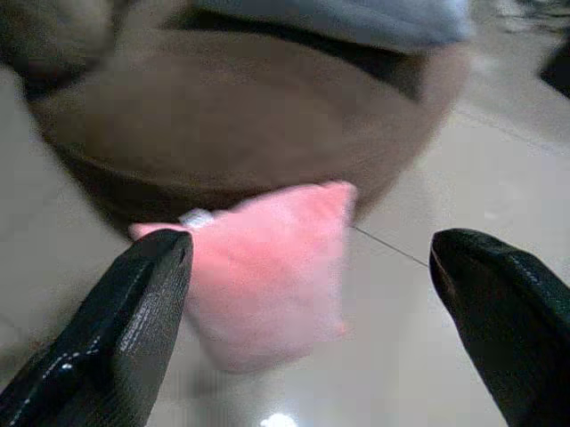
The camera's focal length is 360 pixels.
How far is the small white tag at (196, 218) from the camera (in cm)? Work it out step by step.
Actual span: about 3.6 cm
Edges: (183, 225), (209, 212)
Span in the image = sqrt((209 - 183)^2 + (225 - 212)^2) = 29 px
Distance from the camera = focal length * actual span / span in the image = 360 * 3.6 / 29 = 44.7 cm
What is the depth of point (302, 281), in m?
0.468
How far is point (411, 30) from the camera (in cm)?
44.6
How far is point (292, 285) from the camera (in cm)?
46.6
